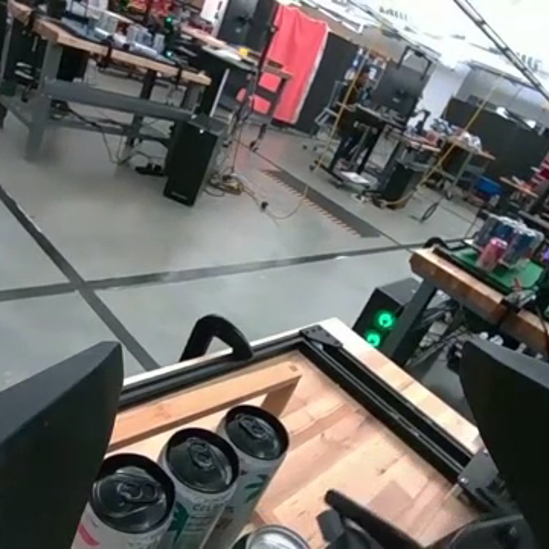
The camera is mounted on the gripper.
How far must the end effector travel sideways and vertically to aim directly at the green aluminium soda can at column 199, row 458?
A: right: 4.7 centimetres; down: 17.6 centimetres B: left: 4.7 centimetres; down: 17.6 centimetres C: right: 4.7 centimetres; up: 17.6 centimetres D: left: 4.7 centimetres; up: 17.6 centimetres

B: left: 4.7 centimetres; down: 17.6 centimetres

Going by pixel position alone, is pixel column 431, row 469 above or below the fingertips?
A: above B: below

B: below

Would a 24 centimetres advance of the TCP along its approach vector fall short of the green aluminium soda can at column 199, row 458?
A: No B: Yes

A: No

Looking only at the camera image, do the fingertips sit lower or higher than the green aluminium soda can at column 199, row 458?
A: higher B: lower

A: higher

